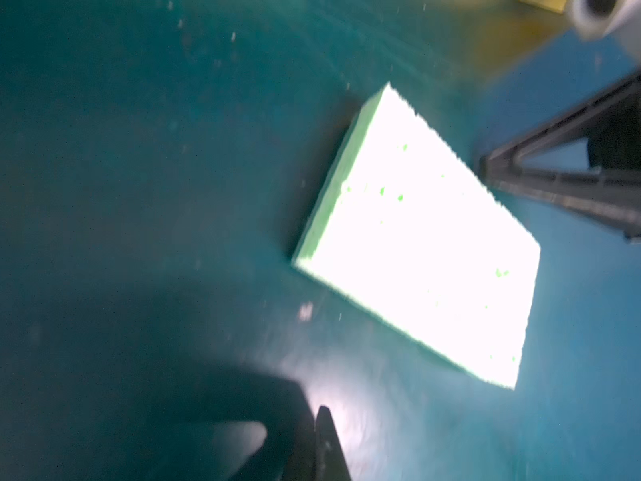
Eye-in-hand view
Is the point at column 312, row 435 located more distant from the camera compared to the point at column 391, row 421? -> No
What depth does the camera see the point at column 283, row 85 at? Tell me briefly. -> It's roughly 108 millimetres from the lens.
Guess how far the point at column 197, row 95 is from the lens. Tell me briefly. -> Around 92 millimetres.
